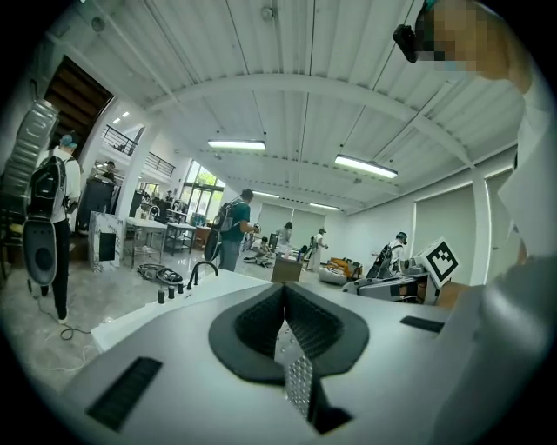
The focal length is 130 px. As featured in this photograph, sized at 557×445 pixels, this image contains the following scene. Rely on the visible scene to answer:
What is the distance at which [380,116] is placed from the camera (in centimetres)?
120.5

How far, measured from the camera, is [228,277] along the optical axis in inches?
56.58

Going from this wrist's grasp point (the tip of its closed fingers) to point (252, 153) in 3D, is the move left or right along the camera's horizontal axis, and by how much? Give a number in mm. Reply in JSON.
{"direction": "left", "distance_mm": 666}

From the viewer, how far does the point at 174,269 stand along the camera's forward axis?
203.7cm

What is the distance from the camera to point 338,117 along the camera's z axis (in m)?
1.493

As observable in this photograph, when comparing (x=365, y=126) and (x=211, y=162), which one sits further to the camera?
(x=211, y=162)

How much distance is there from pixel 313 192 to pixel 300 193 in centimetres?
48.1

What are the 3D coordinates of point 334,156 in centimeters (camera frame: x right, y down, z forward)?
(109.0, -128.4, 238.7)

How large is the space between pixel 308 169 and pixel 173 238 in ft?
11.902

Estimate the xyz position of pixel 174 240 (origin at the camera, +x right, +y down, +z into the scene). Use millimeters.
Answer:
(-2557, 504, 2654)

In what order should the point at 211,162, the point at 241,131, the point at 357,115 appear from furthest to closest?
the point at 211,162
the point at 241,131
the point at 357,115

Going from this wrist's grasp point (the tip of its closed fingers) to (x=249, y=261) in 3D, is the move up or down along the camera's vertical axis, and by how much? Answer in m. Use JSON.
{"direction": "down", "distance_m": 1.237}

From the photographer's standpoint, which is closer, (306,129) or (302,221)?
(306,129)

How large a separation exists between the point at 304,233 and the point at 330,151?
2998mm

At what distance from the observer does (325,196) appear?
461.3 cm

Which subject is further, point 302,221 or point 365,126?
point 302,221

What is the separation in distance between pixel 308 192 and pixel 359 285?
182.10 inches

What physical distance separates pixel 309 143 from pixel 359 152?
3.099ft

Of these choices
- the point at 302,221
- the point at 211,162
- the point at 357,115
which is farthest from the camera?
the point at 302,221

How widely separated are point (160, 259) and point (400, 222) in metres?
5.615

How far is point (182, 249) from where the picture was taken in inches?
125.34

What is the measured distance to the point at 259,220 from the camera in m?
4.629

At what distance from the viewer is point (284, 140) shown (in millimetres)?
2285

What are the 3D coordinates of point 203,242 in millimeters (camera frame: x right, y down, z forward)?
(-2521, 738, 3903)

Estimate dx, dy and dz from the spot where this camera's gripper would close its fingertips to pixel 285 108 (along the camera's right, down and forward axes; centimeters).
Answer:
(7.0, -165.3, 143.9)

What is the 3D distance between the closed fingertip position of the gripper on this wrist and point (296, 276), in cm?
227.2

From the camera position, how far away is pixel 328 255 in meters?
4.799
